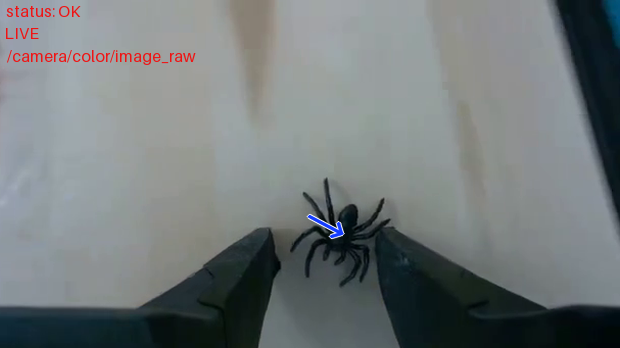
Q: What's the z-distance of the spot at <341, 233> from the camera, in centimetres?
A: Approximately 9.7cm.
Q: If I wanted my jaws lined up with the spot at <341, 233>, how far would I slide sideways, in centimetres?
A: Right 0.3cm.
